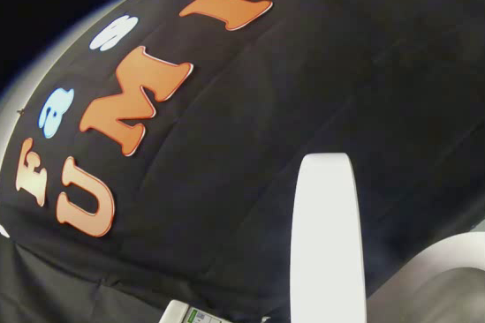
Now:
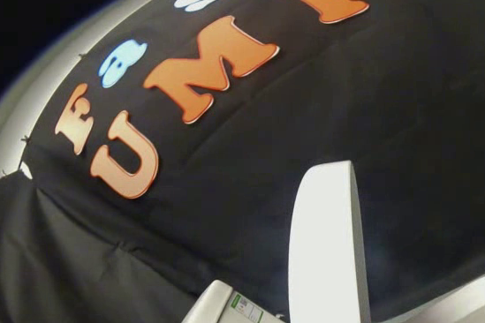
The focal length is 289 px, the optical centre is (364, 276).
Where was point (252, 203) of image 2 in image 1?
[208, 216]
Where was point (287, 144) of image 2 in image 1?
[225, 154]
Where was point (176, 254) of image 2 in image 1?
[156, 279]
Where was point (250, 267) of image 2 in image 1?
[229, 277]
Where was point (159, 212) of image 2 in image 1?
[128, 243]
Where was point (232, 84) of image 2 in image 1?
[158, 109]
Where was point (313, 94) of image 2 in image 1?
[235, 101]
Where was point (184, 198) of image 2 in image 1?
[146, 224]
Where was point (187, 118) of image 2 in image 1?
[126, 151]
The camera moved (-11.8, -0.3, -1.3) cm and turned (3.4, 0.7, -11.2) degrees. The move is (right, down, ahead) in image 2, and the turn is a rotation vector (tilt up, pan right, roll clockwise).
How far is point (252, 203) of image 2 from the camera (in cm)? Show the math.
Match in image 1: (208, 216)
Lens distortion: too large to triangulate
Estimated depth ≈ 89.7 cm
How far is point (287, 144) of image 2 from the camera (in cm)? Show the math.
Match in image 1: (225, 154)
Lens distortion: too large to triangulate
Estimated depth ≈ 77.3 cm
